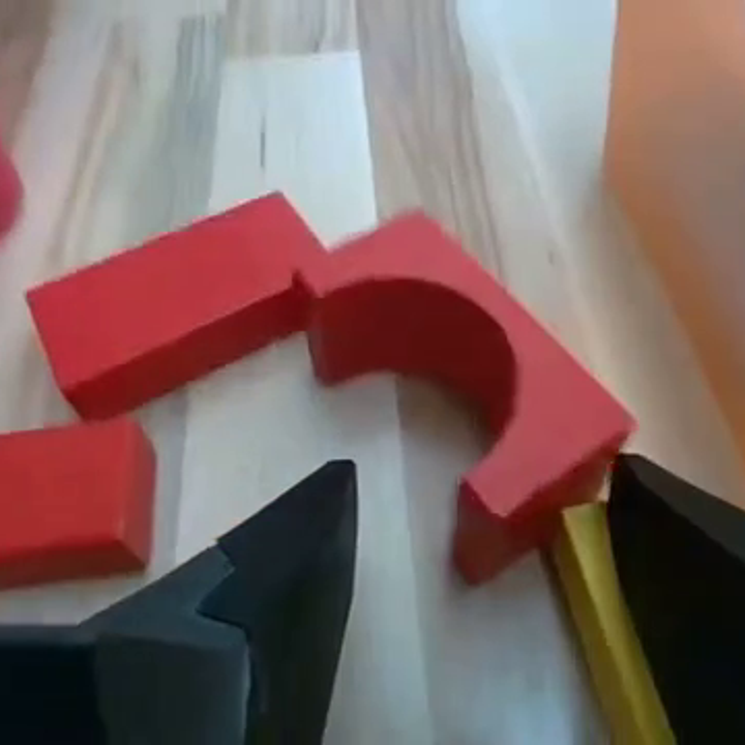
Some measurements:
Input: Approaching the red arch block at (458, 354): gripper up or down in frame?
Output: up
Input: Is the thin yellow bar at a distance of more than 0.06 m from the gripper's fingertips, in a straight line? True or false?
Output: false
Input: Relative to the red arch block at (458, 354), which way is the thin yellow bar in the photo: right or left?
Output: right
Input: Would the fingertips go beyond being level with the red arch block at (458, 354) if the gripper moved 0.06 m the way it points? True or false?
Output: true
